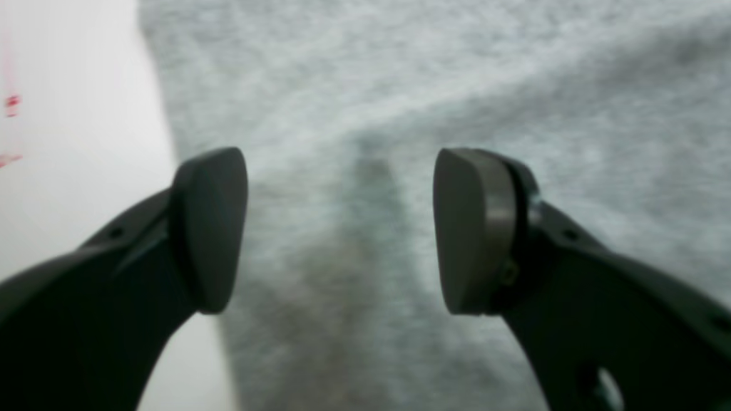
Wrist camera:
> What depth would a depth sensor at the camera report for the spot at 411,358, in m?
Around 0.140 m.
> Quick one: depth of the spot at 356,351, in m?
Around 0.145 m.
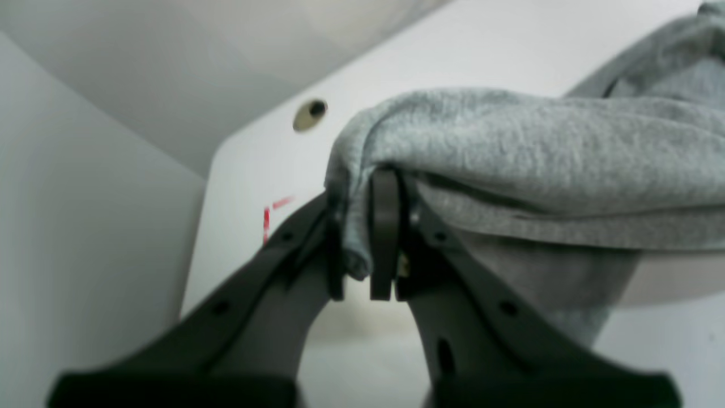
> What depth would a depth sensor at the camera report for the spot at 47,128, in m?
Around 0.490 m.
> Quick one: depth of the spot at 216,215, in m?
Around 0.511 m.
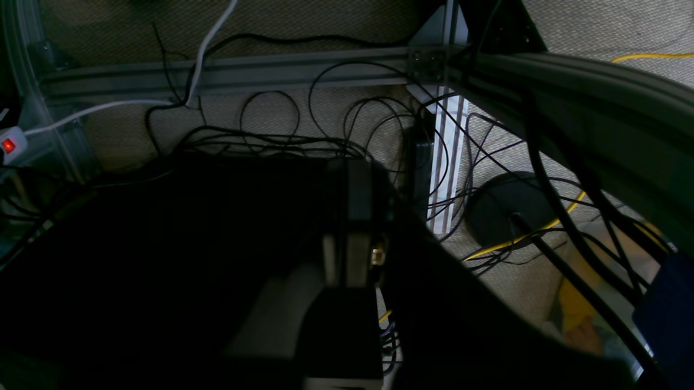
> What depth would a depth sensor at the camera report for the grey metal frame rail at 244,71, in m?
Around 0.546 m.
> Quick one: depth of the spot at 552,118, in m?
Around 0.229 m.
